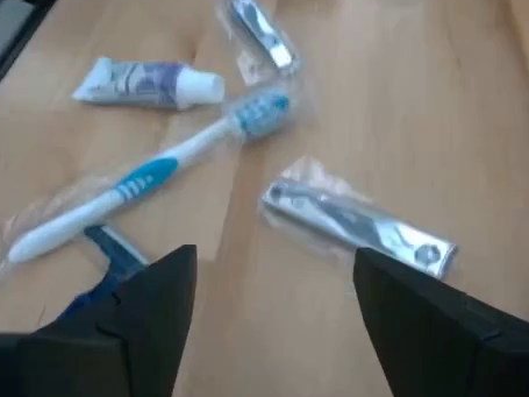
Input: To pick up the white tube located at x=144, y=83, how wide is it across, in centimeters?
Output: 2.5 cm wide.
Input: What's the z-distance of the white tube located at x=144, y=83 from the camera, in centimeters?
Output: It's about 21.0 cm away.
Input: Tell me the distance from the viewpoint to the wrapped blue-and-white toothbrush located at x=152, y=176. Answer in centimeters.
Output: Estimated at 18.6 cm.
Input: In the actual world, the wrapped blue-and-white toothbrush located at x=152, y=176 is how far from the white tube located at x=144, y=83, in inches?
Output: Straight line: 2.3 in.
